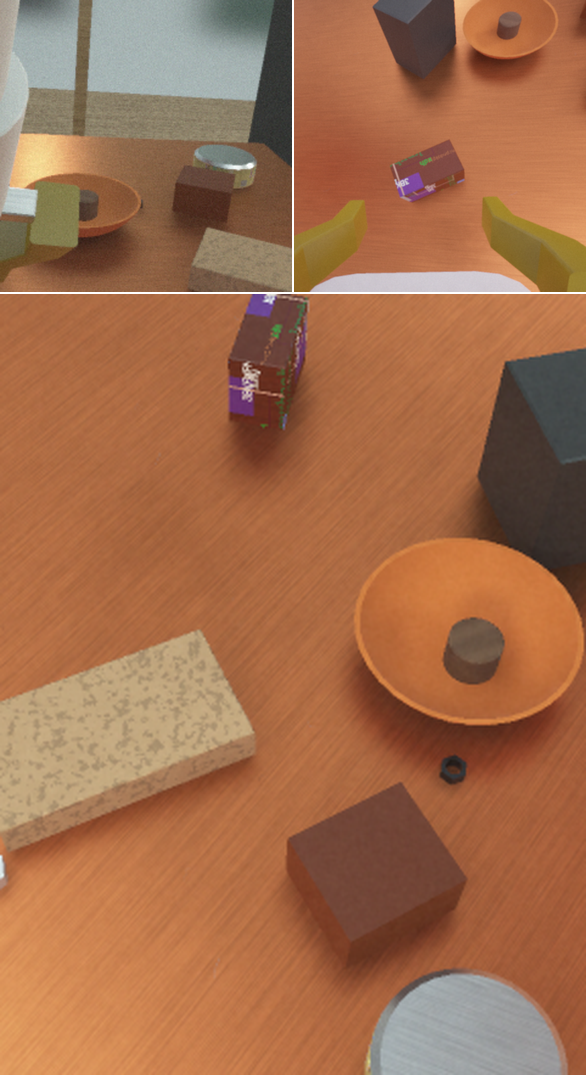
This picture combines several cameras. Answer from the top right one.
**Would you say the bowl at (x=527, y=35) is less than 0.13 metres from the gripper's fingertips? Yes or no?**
no

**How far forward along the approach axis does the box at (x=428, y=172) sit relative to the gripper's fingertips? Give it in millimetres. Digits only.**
91

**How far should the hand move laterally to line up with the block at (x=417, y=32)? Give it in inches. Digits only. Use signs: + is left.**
0.4

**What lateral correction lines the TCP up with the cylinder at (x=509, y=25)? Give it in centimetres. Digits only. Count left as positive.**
-11.4

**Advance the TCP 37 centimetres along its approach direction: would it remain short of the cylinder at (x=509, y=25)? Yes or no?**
no

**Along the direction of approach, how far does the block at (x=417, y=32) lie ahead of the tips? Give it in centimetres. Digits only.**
16.9

